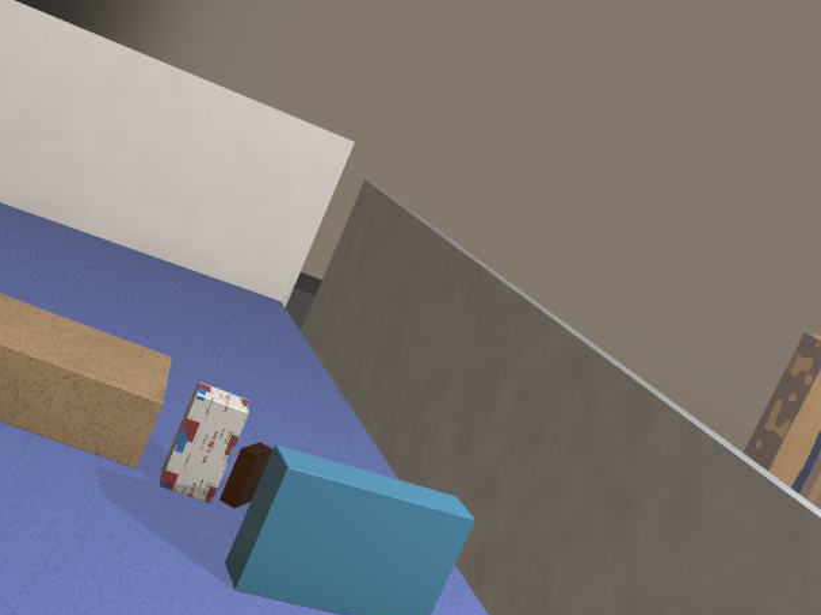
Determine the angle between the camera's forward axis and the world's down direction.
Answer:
~81 deg.
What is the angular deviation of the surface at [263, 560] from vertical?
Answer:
~0 deg.
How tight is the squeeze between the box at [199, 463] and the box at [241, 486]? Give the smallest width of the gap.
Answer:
~0.3 inches.
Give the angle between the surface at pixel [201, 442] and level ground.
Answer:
~90 deg.
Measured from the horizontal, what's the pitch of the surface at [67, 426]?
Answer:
~90 deg.
